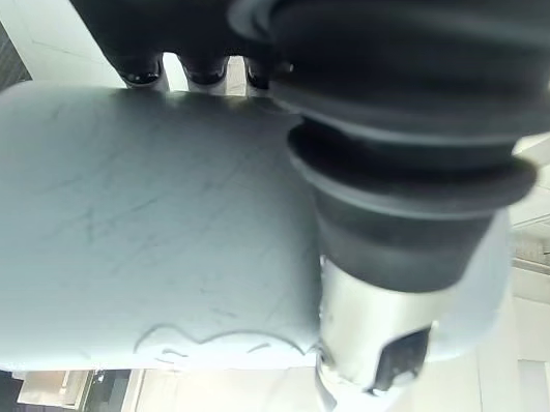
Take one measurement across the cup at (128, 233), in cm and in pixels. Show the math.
Physical size ≈ 7.5 cm
Opposite edges: (127, 89), (129, 367)
Size in the image = √((129 − 127)² + (367 − 89)²) = 278 px
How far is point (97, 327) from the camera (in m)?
0.076
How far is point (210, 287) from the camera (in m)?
0.077
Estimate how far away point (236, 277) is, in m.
0.077
